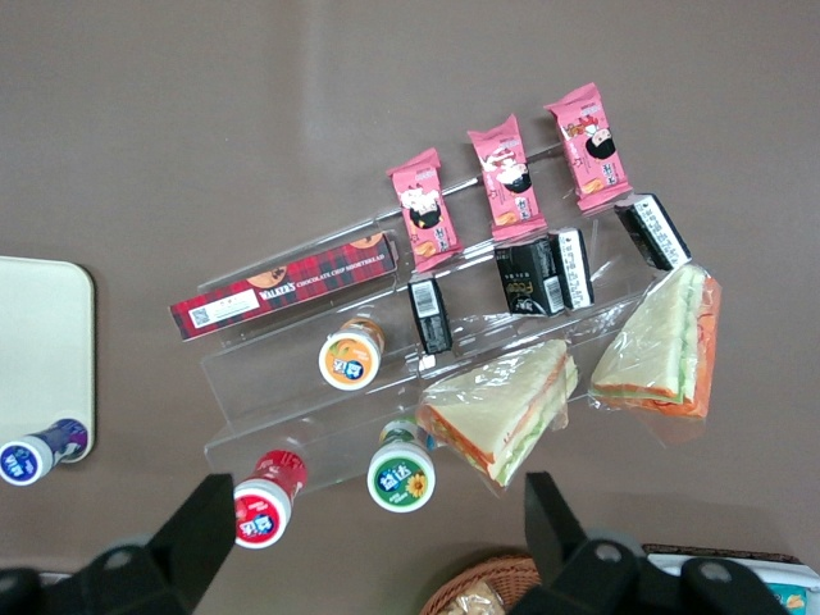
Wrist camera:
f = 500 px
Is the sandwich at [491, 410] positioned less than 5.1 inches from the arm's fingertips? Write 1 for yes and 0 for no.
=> 0
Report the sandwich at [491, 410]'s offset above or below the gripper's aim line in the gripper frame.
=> 2.3 inches down
